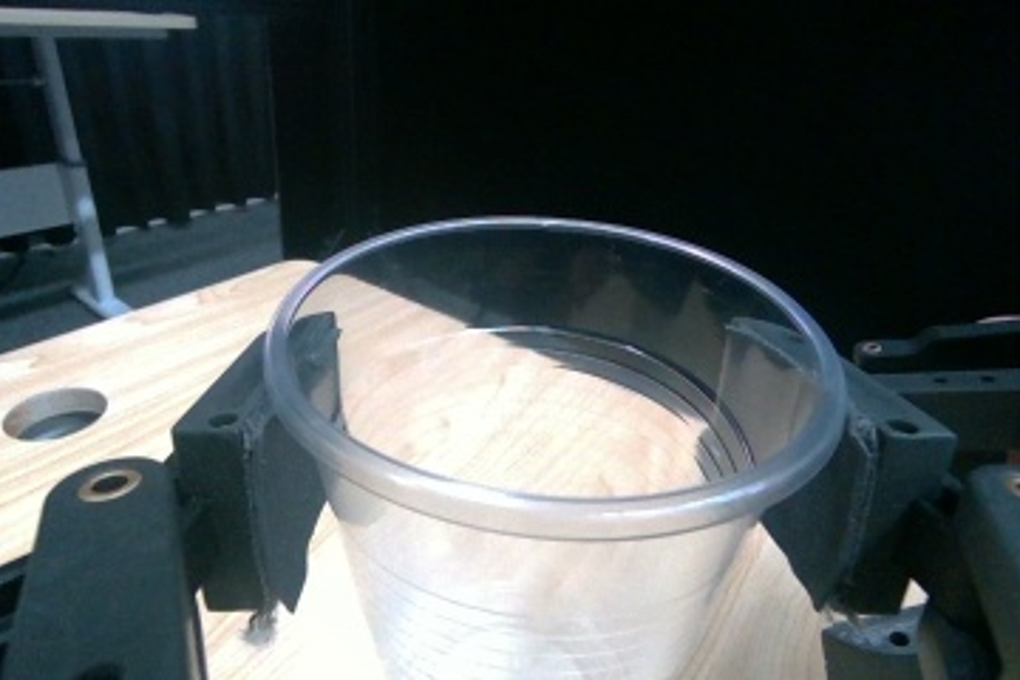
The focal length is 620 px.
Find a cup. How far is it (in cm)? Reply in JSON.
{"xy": [590, 381], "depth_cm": 14.2}
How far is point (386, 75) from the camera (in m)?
1.228
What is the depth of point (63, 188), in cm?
146.0
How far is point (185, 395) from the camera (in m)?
0.368
